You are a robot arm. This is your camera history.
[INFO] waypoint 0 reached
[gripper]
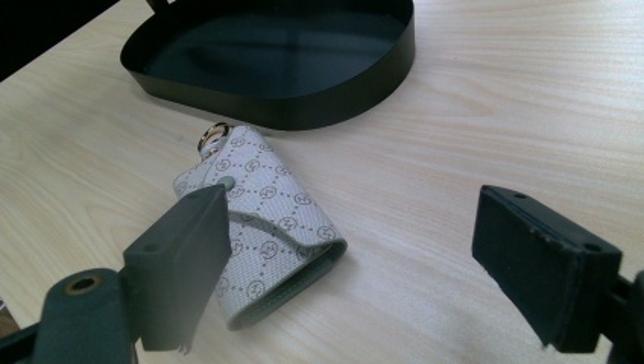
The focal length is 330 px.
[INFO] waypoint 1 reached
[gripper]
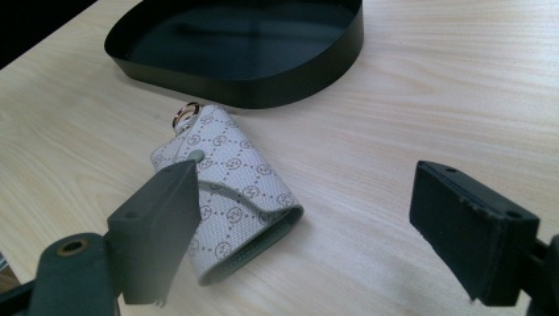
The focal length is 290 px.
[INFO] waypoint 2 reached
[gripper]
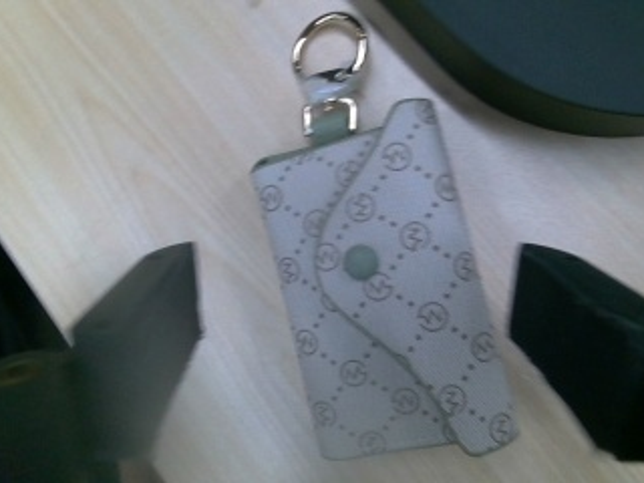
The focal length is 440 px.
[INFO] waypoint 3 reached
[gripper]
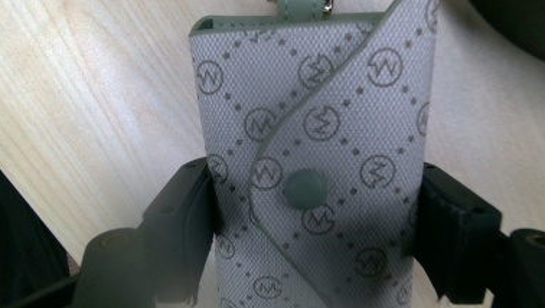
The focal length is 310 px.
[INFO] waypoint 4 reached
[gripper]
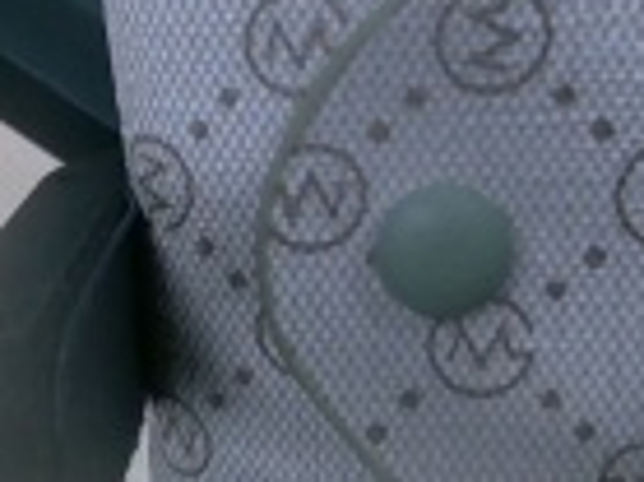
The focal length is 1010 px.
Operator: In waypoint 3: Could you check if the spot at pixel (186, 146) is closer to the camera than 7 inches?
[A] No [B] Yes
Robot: B
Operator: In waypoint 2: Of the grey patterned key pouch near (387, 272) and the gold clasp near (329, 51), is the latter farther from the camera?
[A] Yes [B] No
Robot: A
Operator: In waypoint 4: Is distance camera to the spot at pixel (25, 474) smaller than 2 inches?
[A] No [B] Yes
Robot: A
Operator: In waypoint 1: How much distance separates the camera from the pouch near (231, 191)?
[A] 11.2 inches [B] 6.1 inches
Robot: B
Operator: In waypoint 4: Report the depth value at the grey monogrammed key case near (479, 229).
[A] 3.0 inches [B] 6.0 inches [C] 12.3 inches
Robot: A
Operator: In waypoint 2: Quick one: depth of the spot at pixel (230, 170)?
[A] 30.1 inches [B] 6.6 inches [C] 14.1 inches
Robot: B
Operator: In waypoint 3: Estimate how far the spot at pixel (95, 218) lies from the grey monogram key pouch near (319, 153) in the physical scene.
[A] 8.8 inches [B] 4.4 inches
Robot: B
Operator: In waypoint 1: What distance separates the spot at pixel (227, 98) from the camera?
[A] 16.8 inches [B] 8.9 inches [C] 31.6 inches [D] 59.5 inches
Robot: B
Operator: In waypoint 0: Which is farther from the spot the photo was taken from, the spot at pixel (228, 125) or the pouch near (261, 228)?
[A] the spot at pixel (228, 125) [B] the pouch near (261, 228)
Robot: A
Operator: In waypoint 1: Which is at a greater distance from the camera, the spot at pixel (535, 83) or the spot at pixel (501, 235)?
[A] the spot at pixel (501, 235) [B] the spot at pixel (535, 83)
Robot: B
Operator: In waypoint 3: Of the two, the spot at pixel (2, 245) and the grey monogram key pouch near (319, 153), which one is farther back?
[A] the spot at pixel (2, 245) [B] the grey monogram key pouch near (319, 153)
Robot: A
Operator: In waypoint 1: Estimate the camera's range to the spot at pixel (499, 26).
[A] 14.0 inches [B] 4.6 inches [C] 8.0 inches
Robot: C
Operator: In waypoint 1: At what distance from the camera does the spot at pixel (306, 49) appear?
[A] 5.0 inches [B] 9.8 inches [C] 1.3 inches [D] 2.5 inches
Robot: B
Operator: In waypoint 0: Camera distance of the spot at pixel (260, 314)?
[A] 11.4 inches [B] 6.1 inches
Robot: B
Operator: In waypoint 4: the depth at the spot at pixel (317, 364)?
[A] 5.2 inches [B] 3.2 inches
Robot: B
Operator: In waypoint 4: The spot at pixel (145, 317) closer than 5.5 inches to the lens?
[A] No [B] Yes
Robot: B
